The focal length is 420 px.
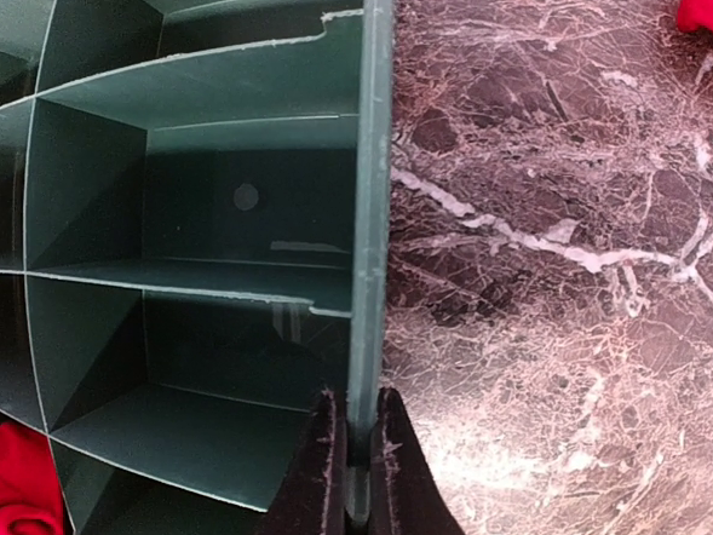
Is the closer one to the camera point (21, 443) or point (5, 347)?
point (21, 443)

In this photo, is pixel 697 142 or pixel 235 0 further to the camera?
pixel 235 0

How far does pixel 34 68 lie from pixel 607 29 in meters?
0.28

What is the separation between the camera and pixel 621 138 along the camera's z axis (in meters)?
0.13

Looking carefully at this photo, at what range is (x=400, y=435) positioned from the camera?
0.06m

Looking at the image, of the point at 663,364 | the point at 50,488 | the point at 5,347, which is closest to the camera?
the point at 50,488

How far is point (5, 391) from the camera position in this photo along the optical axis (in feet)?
0.44

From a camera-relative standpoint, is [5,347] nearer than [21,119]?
No

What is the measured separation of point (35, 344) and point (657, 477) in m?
0.26

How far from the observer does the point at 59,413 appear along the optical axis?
0.12 metres

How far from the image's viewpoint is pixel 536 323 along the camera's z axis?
14.4cm

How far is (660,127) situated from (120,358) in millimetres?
243

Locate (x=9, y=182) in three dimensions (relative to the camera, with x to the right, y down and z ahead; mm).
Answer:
(-198, -49, 176)

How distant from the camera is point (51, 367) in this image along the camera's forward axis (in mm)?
117

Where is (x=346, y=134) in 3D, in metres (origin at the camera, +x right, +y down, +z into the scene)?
(-0.004, -0.049, 0.149)

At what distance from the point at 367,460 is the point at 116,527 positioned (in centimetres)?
15.2

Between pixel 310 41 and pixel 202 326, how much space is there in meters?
0.13

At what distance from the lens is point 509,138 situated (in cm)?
14.1

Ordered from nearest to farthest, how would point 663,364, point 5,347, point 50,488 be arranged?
1. point 50,488
2. point 663,364
3. point 5,347

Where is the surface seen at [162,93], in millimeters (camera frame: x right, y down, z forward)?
(-63, -57, 117)

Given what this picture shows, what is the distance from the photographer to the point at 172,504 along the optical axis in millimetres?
161

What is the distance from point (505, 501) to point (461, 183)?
0.13 m

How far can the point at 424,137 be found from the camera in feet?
0.48
